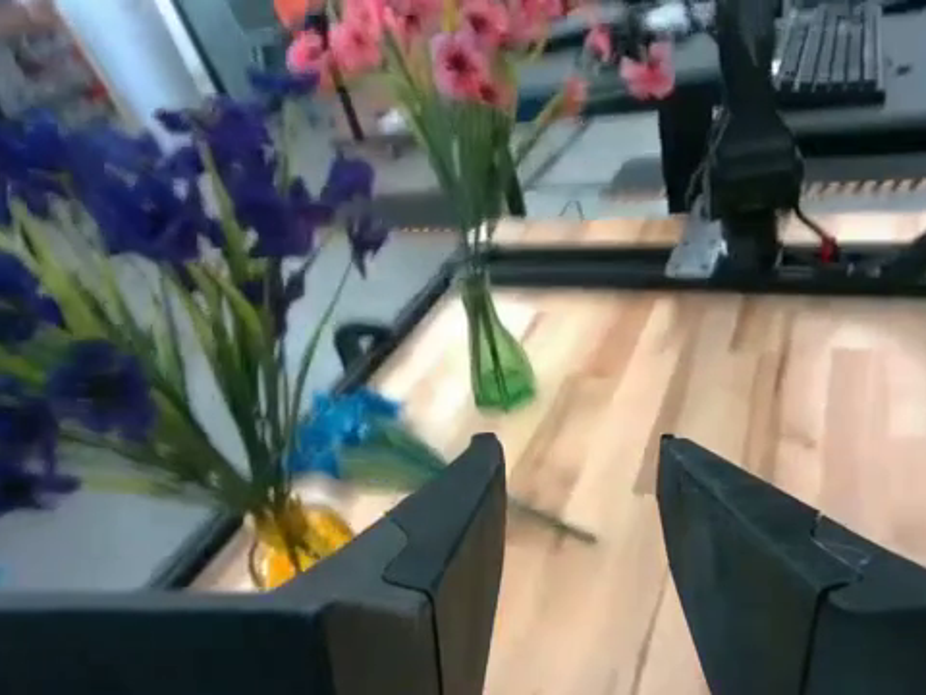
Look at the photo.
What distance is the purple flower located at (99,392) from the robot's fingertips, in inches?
Around 8 in to the purple flower located at (99,392).
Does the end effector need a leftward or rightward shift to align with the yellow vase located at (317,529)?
Left, I think.
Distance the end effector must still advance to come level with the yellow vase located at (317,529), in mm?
Looks like 228 mm.
